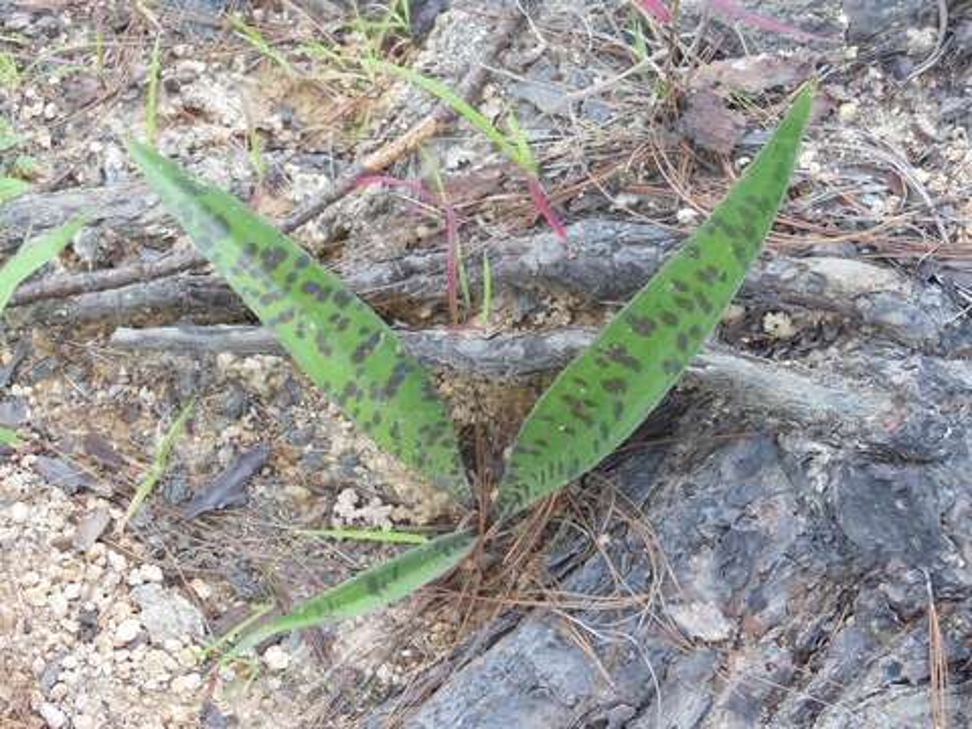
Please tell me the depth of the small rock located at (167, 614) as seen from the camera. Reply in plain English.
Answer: 73.7cm.
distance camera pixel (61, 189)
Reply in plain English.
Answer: Looks like 82.6cm.
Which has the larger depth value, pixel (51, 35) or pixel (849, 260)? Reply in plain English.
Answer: Pixel (51, 35).
